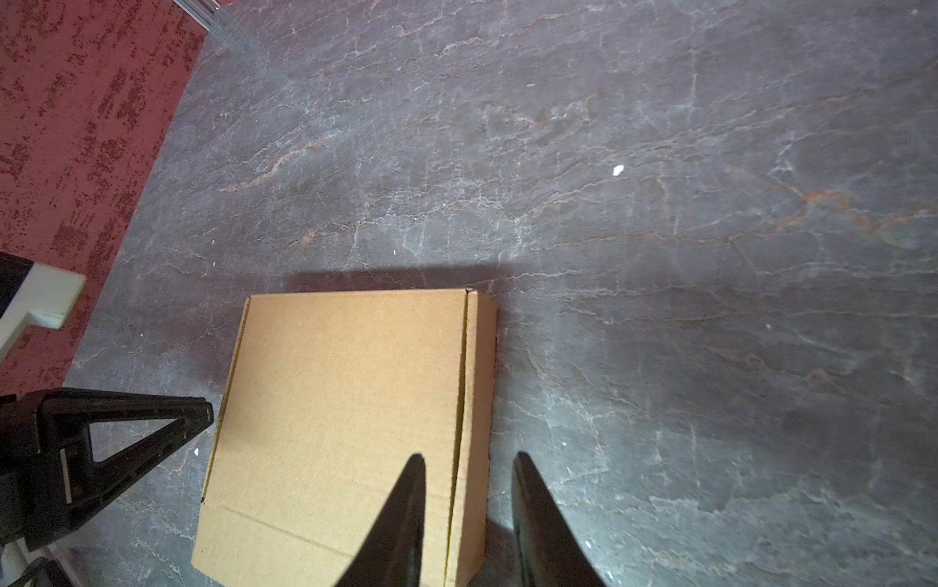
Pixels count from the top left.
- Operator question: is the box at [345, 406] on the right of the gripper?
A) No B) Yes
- A
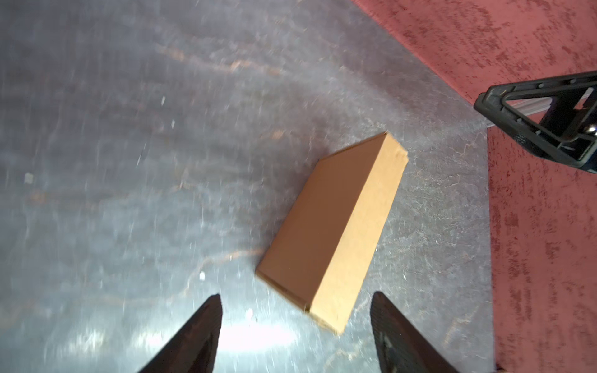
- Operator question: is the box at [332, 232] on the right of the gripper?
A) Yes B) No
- A
